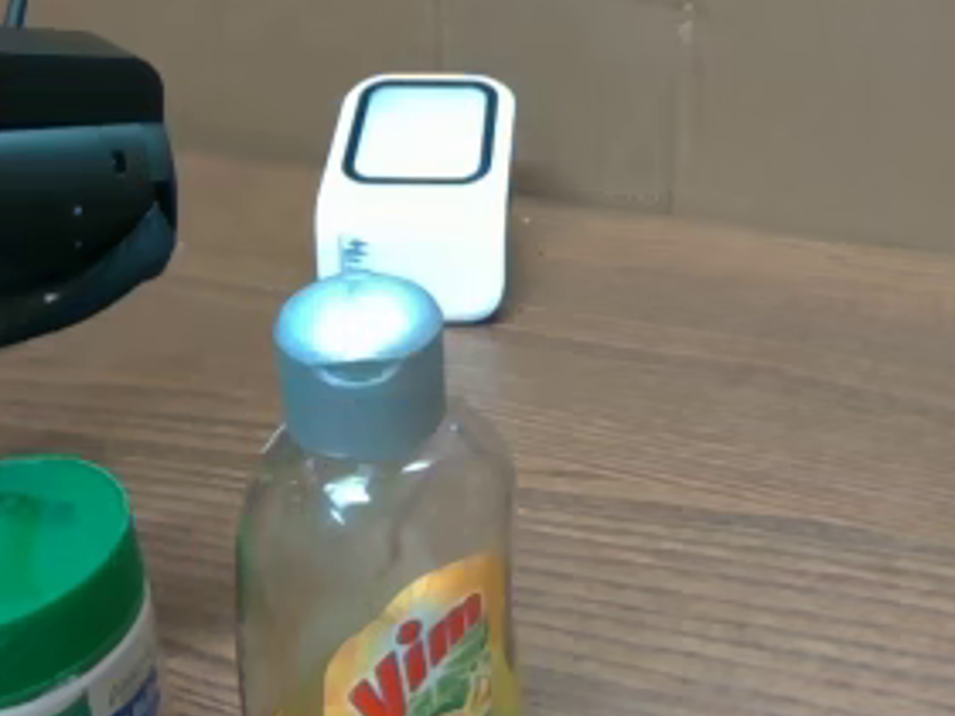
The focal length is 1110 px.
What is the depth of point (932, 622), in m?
0.356
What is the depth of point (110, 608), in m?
0.260
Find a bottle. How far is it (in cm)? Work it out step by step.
Position in the image: (380, 666)
Edges: (240, 576), (506, 568)
Size in pixels = √((506 − 240)² + (576 − 568)²) = 266 px
Real size ≈ 5.4 cm
Distance from the camera = focal length × real size / size in pixels = 1110 × 5.4 / 266 = 22.5 cm
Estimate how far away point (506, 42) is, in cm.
65.5
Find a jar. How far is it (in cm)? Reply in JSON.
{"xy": [8, 540], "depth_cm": 26.3}
